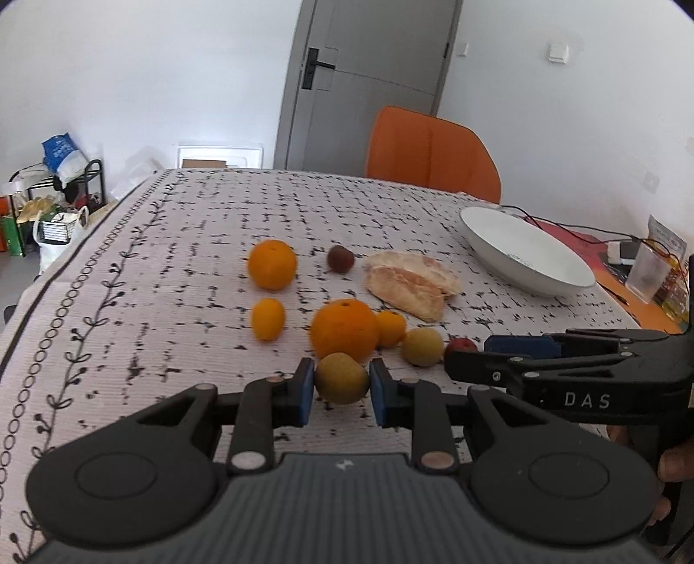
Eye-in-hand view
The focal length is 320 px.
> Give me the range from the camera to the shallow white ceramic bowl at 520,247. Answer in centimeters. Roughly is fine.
42 centimeters
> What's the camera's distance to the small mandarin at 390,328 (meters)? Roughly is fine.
0.21 meters
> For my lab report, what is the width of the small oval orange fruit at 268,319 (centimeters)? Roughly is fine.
2 centimeters
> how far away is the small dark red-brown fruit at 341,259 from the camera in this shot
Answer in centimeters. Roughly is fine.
28 centimeters
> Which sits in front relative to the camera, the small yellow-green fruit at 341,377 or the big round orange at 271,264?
the small yellow-green fruit
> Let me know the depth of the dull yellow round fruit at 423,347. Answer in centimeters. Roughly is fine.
20 centimeters
